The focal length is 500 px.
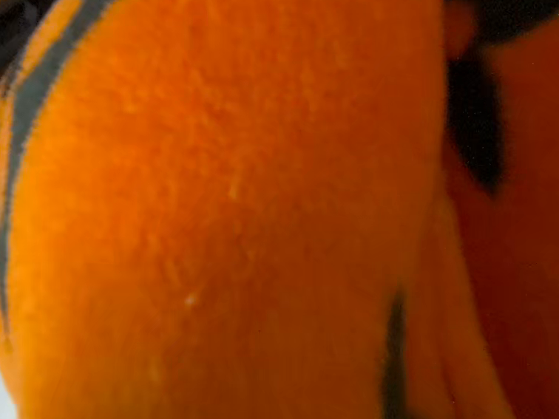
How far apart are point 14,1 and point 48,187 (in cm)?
5.1

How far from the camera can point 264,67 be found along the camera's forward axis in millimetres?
66

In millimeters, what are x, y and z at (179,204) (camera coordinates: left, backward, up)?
(13, -65, 1)

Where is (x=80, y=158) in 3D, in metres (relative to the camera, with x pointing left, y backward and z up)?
(0.027, -0.065, 0.007)

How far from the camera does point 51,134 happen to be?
66 millimetres

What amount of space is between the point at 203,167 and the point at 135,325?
0.021 metres

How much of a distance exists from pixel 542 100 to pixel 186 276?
0.070 m

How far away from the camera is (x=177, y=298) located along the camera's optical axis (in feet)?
0.210

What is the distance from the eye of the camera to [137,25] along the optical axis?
64 mm

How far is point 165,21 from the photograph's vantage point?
0.211 ft

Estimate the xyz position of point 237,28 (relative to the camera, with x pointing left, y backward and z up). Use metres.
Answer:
(0.006, -0.065, 0.023)

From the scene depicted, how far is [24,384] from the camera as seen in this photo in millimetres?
67

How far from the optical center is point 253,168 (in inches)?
2.61

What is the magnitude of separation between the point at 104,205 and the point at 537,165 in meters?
0.076

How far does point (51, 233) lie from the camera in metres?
0.066

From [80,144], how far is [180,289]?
2.3cm

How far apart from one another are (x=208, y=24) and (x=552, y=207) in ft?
0.225

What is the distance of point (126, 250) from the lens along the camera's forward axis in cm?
6.4
